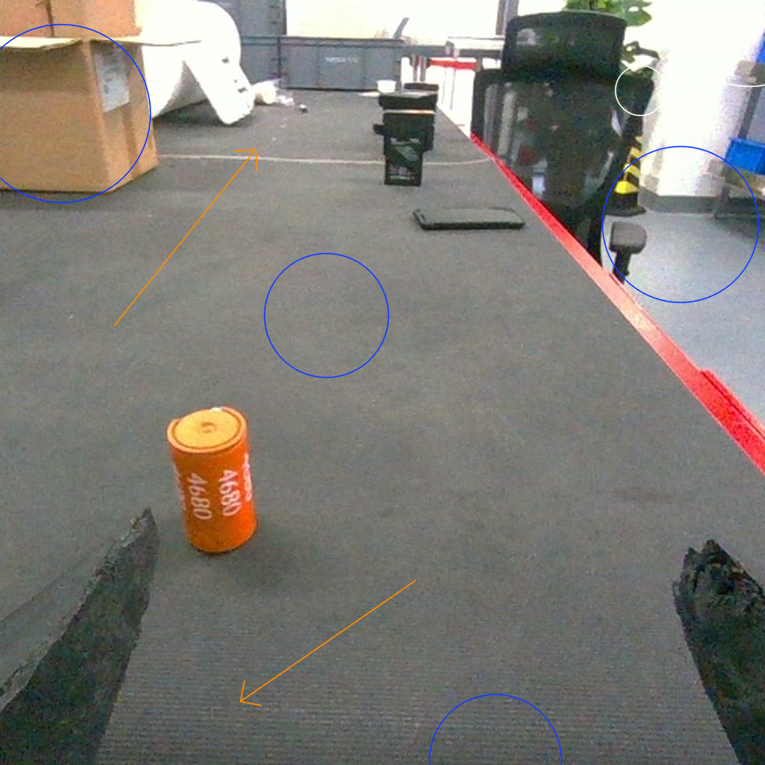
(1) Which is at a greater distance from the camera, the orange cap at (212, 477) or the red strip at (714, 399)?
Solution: The red strip.
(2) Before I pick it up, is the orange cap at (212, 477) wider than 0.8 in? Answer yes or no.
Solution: yes
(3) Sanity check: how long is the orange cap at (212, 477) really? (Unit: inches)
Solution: About 3.5 in.
